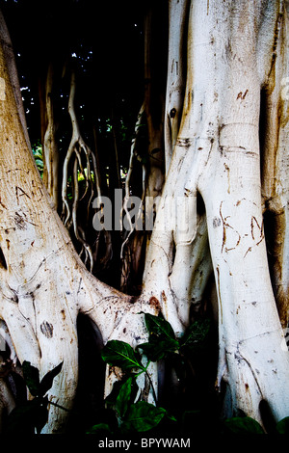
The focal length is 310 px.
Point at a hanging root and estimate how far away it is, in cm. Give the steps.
Position in the image: (89, 184)
Endpoints: (71, 74), (91, 271)
Size in the image = √((91 − 71)² + (271 − 74)²) = 198 px
True size ≈ 117.3 cm
Depth = focal length × true size ÷ size in the image = 310 × 117.3 ÷ 198 = 183.7 cm
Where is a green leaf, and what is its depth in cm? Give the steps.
Position in the image: (143, 416)
Endpoints: (122, 424), (165, 410)
Size in the image = √((165 − 122)² + (424 − 410)²) = 45 px
True size ≈ 12.8 cm
Depth = focal length × true size ÷ size in the image = 310 × 12.8 ÷ 45 = 88.2 cm
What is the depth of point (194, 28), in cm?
122.8
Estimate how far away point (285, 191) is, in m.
1.329
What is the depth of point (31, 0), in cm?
174.1
